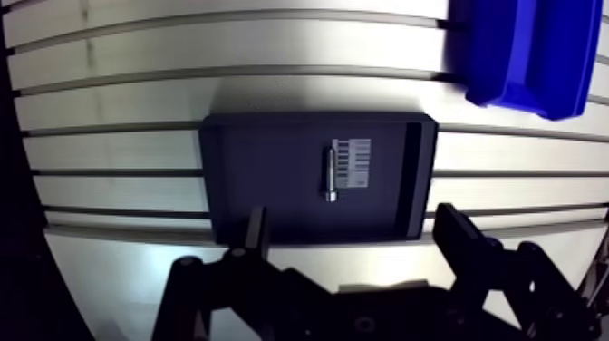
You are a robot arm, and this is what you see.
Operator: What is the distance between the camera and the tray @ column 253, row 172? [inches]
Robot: 13.1in
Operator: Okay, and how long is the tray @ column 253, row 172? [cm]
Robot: 20.9cm
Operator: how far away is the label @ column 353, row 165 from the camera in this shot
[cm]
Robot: 32.8cm
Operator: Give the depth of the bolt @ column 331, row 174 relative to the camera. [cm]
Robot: 32.2cm
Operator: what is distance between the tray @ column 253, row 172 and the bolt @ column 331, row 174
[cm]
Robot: 7.4cm
